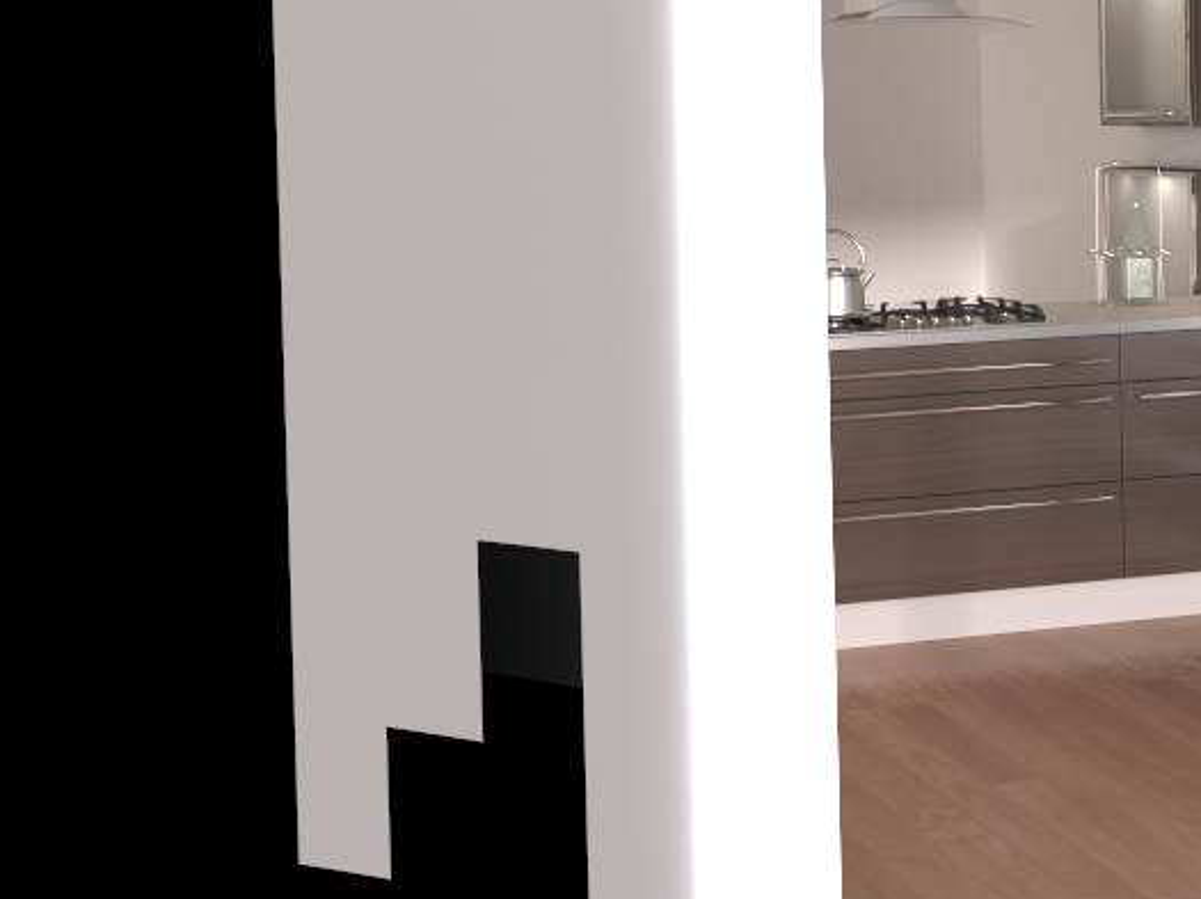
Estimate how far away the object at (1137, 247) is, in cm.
636.6
